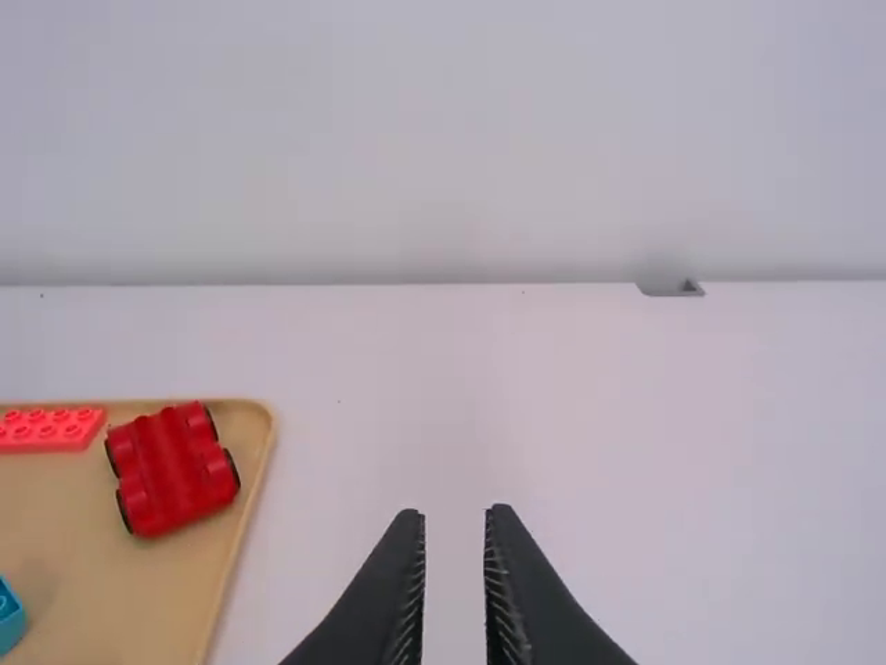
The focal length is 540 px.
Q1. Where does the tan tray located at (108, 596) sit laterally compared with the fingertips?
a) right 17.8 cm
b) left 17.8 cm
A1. b

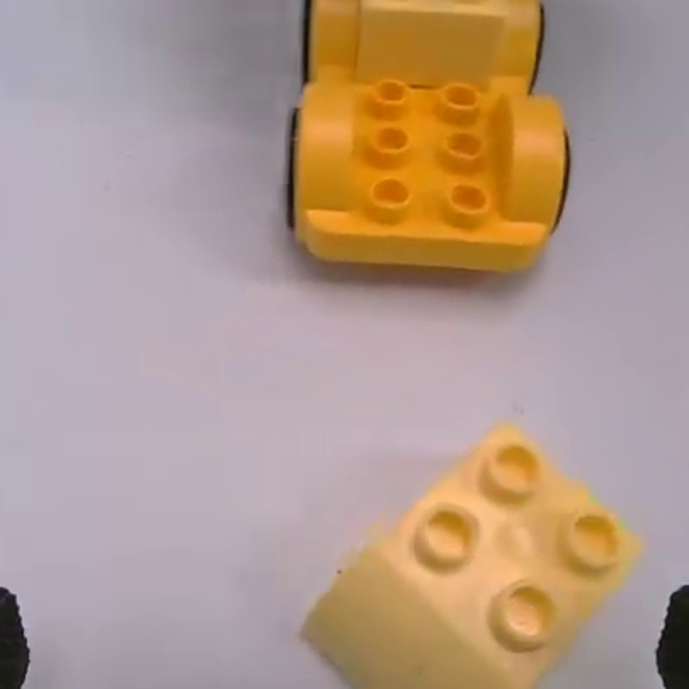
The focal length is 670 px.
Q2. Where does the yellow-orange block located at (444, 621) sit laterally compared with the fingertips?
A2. Right 1.5 cm.

